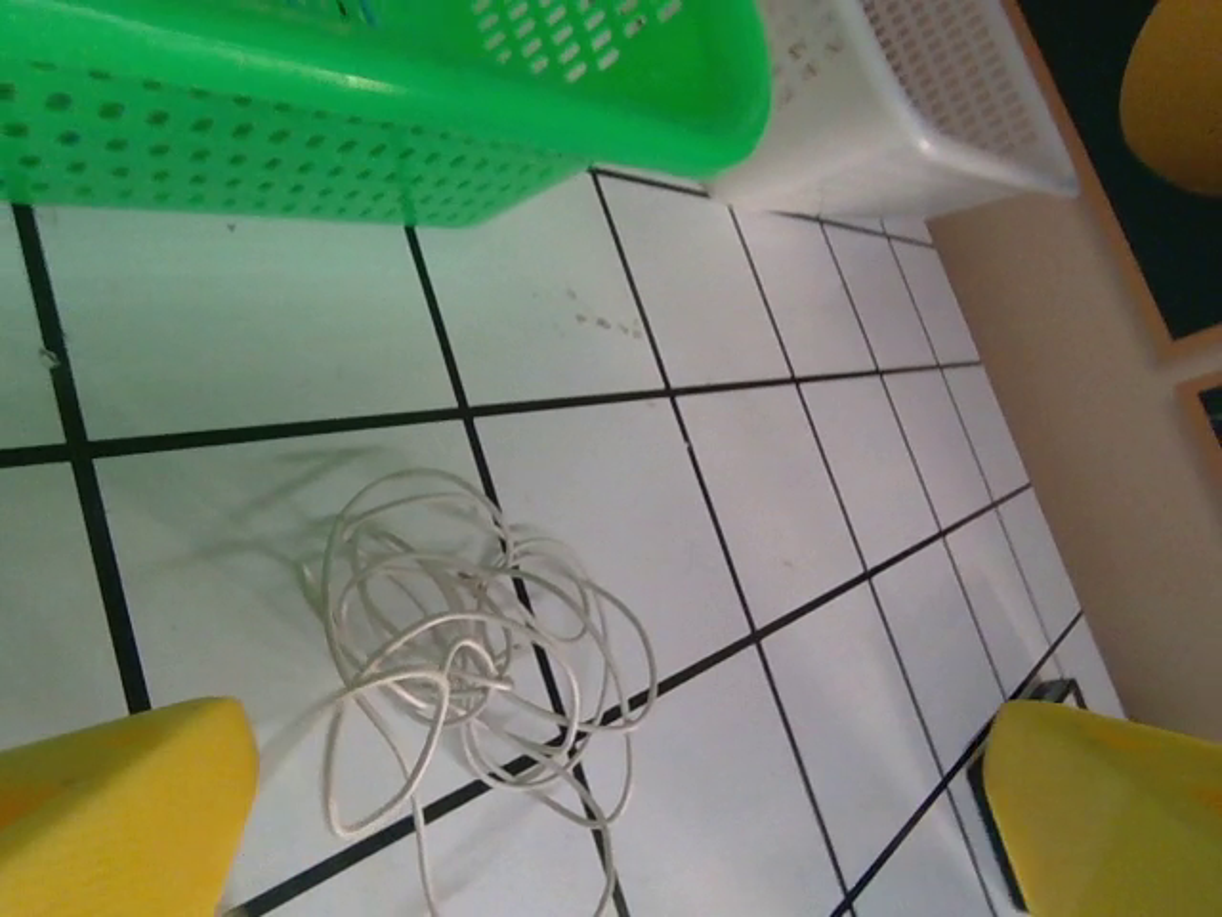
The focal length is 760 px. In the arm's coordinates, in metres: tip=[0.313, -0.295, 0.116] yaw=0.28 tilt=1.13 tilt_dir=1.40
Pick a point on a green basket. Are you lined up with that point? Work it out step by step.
Green basket: at (382, 115)
Where the gripper would land, going straight down: (284, 787)
Offset right in the picture ≈ -0.040 m, after correcting for the viewing angle (in raw pixels, the point is right of the landing spot)
Offset up in the picture ≈ 0.092 m
Picture right, in the arm's axes = (cos(yaw), sin(yaw)) = (cos(0.28), sin(0.28)) = (0.961, 0.276)
Picture up, in the arm's axes = (-sin(yaw), cos(yaw)) = (-0.276, 0.961)
Move = offset right × picture right + offset up × picture up = -0.040 × (0.961, 0.276) + 0.092 × (-0.276, 0.961) = (-0.064, 0.077) m
Goal = tip + move = (0.313, -0.295) + (-0.064, 0.077) = (0.249, -0.218) m
Length of the move = √((-0.064)² + 0.077²) = 0.100 m
Lined up (within 0.02 m)? 0.100 ≥ 0.02, so no
